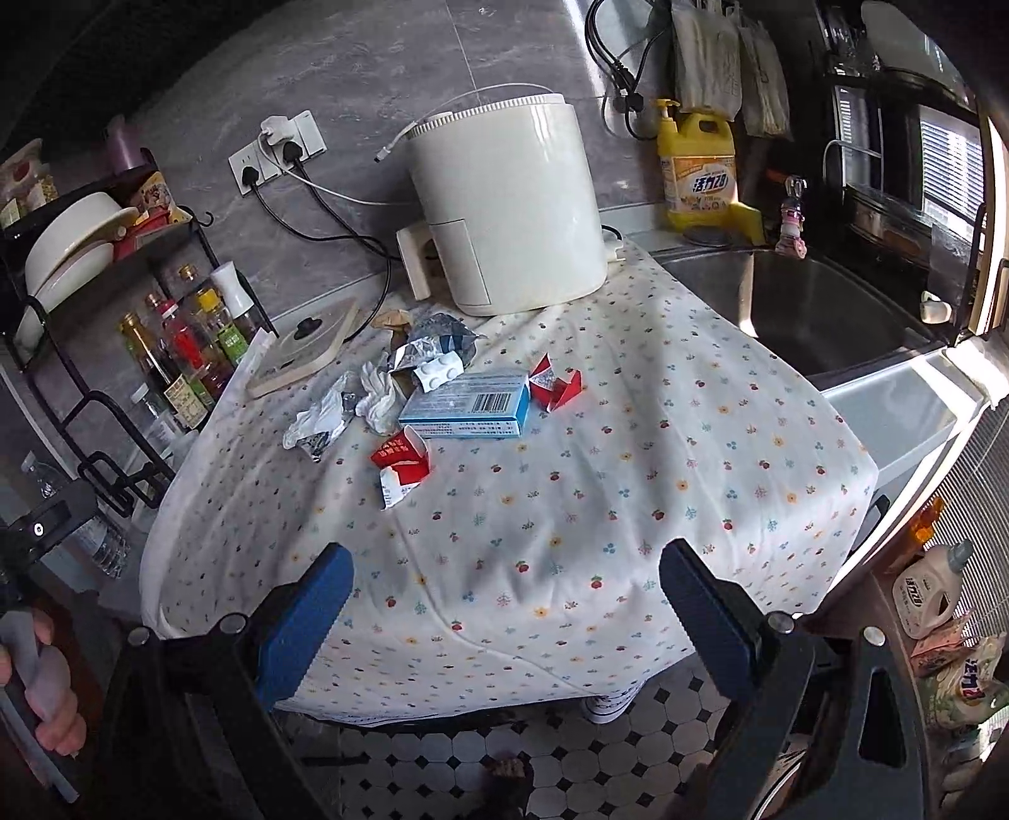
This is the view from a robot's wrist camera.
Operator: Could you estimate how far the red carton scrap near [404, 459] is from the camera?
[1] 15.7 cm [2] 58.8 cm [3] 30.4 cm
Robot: 3
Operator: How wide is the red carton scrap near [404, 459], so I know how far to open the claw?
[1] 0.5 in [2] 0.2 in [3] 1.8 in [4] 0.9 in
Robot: 3
